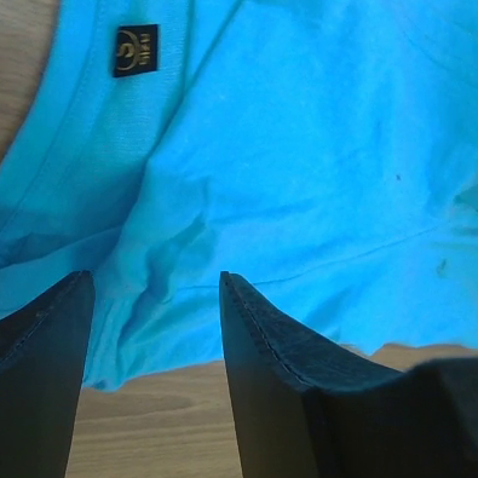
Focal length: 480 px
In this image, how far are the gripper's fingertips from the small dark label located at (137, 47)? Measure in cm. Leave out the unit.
7.9

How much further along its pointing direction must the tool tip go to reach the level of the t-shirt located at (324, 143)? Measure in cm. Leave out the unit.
7.9

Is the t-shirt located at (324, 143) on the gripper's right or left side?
right

